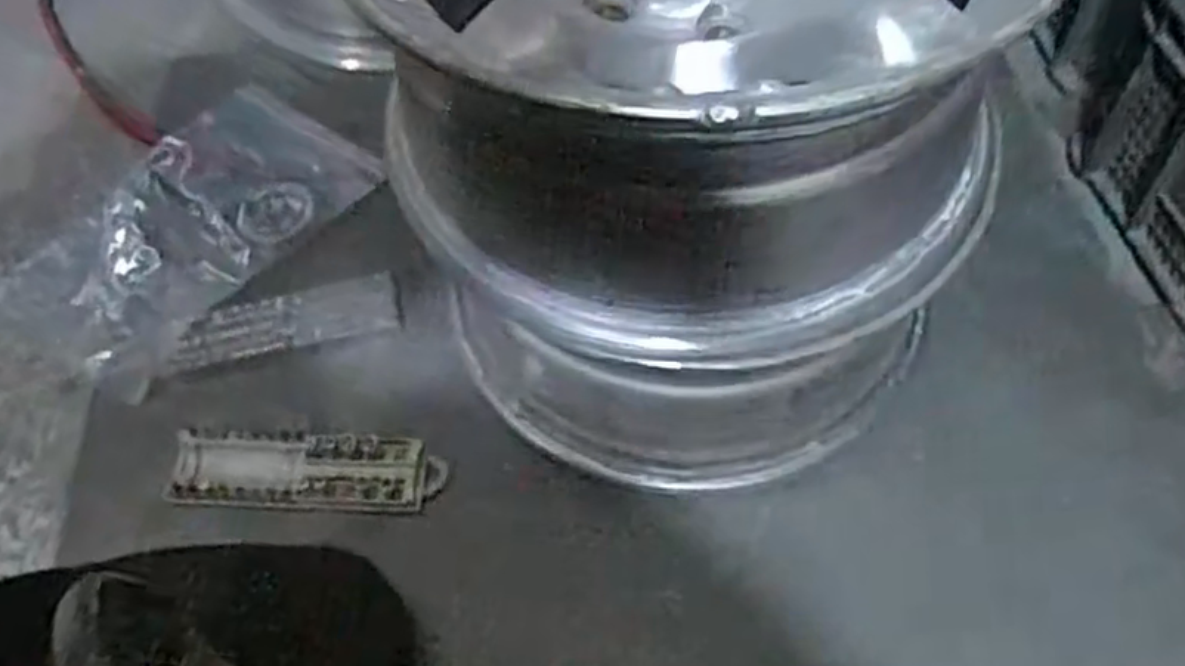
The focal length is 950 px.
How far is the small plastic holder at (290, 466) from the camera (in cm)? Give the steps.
Edges: (170, 468), (448, 477)
True size ≈ 21.0 cm
Size in the image = √((448 − 170)² + (477 − 468)²) = 278 px
Distance = focal length × true size / size in the image = 950 × 21.0 / 278 = 71.8 cm
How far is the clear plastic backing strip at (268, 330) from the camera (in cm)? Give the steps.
Edges: (164, 361), (401, 313)
True size ≈ 19.9 cm
Size in the image = √((401 − 164)² + (361 − 313)²) = 242 px
Distance = focal length × true size / size in the image = 950 × 19.9 / 242 = 78.1 cm
